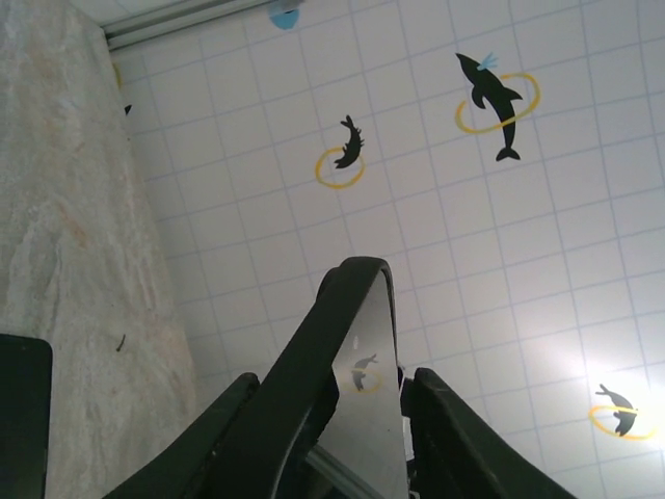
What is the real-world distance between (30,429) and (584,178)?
76.7 centimetres

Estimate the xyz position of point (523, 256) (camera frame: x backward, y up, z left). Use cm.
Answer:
(-66.4, -0.8, -31.4)

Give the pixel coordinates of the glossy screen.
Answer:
(366, 395)

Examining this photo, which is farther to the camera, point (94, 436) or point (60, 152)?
point (60, 152)

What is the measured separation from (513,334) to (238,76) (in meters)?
0.622

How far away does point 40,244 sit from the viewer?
0.386 metres

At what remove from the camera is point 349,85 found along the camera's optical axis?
25.62 inches

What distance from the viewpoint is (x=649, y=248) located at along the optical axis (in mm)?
652

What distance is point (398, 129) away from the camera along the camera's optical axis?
2.145 feet

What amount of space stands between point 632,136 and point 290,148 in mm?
543

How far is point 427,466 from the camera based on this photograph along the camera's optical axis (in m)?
0.088

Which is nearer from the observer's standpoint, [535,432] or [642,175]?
[642,175]

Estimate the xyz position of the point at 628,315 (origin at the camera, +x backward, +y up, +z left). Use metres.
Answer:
(-0.665, -0.106, -0.490)

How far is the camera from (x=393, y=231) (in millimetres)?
671

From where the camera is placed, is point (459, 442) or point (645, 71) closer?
point (459, 442)

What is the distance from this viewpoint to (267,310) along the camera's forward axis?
2.281 feet

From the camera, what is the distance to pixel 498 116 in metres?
0.643

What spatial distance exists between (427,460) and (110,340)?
1.501ft
